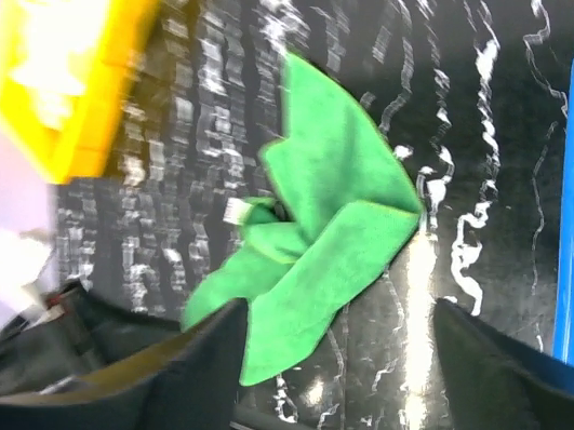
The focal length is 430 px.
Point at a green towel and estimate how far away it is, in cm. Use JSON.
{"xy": [346, 193], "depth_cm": 40.3}
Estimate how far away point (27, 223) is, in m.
0.72
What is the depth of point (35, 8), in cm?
59.5
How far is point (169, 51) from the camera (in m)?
0.54
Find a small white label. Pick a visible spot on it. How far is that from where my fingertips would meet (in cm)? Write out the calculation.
Where the fingertips would meet: pixel (339, 308), depth ≈ 14.9 cm
Small white label: pixel (238, 207), depth ≈ 49.2 cm
Ahead = object depth - fingertip depth = 49.2 - 14.9 = 34.3 cm
Right of the fingertips ≈ -12.2 cm
Down from the fingertips ≈ -7.2 cm
Straight-line distance = √(ahead² + right² + down²) = √(34.3² + (-12.2)² + (-7.2)²) = 37.1 cm
